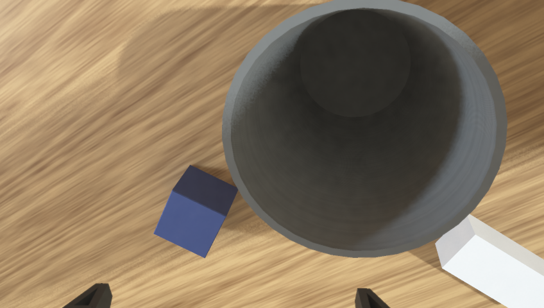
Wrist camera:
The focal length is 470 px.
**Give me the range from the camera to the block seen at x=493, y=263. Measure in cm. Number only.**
25.6

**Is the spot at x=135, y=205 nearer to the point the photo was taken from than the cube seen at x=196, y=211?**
no

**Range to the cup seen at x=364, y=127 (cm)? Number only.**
24.2

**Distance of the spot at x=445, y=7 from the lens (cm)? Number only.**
23.0

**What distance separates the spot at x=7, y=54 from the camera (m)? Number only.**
0.275

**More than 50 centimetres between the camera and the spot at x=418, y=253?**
no

